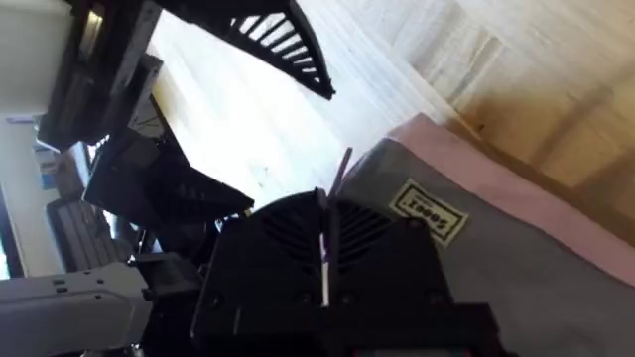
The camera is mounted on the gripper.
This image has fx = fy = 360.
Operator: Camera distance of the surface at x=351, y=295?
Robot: Roughly 11.5 cm
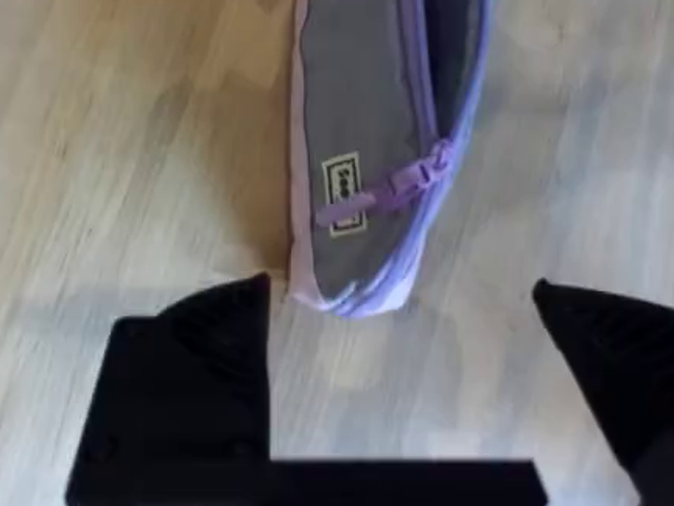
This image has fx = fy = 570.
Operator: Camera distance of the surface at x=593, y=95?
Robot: Roughly 39.9 cm
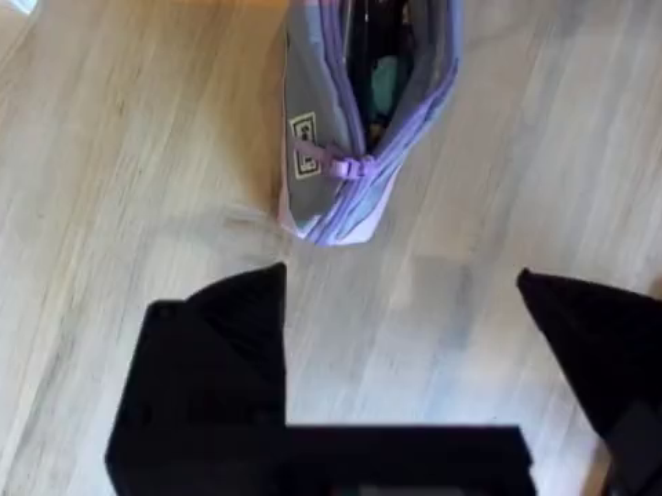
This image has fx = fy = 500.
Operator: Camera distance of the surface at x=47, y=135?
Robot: Roughly 37.0 cm
